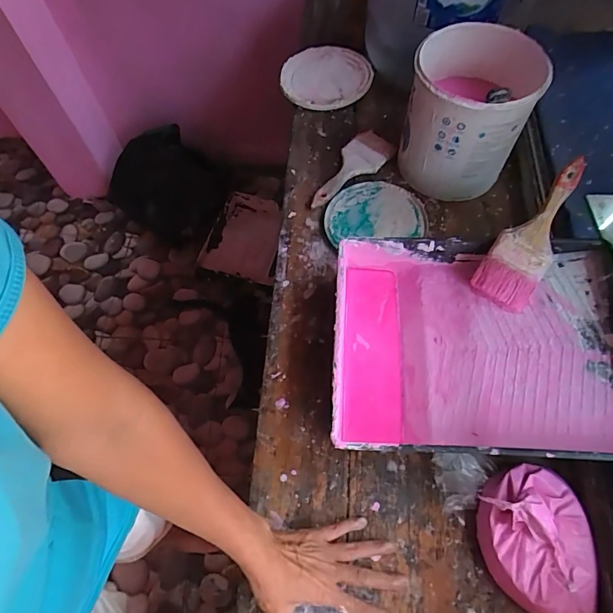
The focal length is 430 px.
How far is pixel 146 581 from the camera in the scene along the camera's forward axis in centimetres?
108.4

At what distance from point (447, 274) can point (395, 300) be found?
80 mm

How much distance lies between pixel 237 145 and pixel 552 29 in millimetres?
1025

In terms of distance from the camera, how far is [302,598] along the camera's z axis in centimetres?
43.3

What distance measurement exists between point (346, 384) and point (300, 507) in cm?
15.8

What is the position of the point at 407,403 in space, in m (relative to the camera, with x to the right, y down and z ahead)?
(0.127, 0.121, 0.537)

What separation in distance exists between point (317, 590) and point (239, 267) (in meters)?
1.109

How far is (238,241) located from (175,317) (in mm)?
337

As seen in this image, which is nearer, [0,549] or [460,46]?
[0,549]

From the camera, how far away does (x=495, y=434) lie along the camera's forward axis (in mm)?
488

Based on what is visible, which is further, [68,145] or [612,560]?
[68,145]

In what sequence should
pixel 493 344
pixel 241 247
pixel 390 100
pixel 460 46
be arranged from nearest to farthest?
pixel 493 344 < pixel 460 46 < pixel 390 100 < pixel 241 247

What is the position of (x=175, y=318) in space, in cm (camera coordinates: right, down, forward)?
(-44.4, 4.0, 144.8)

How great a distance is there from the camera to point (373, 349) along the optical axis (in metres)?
0.575

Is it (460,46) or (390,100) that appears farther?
(390,100)

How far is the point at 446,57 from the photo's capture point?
25.73 inches

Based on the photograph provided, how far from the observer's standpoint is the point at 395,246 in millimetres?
587

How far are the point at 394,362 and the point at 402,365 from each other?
11mm

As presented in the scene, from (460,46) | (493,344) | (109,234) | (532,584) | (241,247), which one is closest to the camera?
(532,584)

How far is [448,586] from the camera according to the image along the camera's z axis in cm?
46.9

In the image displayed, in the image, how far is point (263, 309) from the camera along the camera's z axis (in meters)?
1.402

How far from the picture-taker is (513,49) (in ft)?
2.070

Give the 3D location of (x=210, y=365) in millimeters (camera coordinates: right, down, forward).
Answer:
(-303, 186, 1351)
